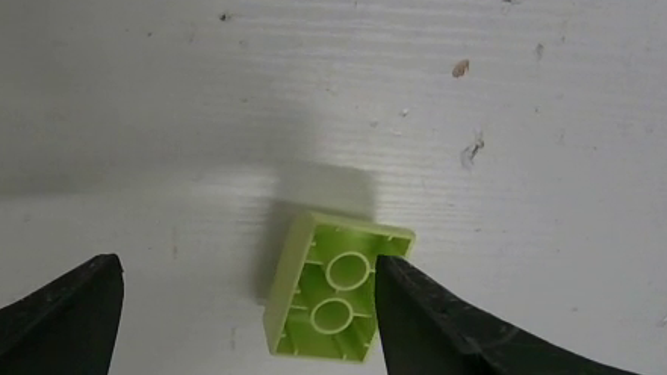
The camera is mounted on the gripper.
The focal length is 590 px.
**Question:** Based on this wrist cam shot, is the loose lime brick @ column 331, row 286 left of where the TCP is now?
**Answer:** No.

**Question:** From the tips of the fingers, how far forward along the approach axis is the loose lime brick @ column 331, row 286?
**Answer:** 0.010 metres.

